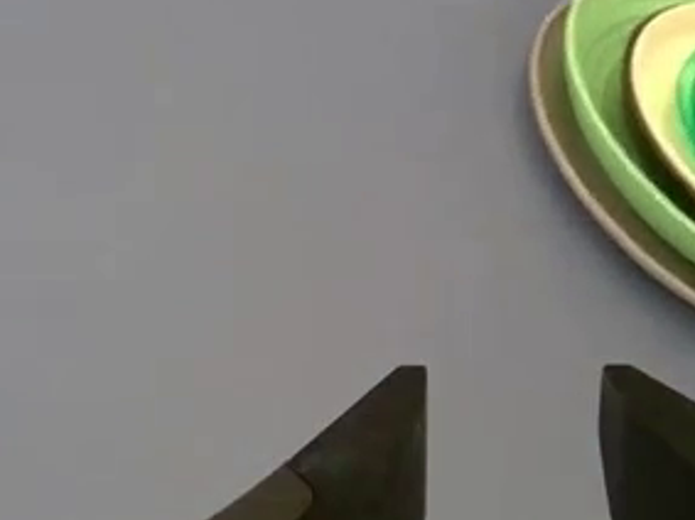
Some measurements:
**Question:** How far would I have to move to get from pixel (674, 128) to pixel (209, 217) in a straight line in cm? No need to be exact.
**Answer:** 21 centimetres

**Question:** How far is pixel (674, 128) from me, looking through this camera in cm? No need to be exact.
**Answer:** 35 centimetres

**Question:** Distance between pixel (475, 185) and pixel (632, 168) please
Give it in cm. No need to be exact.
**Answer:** 7 centimetres

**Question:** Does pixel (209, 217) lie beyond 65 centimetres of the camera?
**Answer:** no

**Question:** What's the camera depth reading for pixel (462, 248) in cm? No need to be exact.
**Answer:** 32 centimetres

